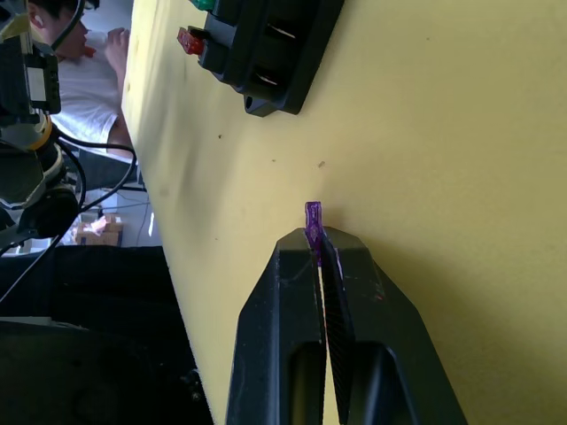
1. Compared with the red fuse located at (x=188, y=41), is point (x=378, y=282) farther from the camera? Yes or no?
no
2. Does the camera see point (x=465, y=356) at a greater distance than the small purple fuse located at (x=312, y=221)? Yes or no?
no
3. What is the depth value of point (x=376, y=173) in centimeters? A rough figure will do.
approximately 10 centimeters
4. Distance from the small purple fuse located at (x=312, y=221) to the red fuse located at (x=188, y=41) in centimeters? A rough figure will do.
approximately 8 centimeters
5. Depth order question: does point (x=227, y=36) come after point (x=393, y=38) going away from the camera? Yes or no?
yes
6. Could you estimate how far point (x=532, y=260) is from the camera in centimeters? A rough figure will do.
approximately 6 centimeters
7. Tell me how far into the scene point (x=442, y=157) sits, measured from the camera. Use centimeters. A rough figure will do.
approximately 8 centimeters
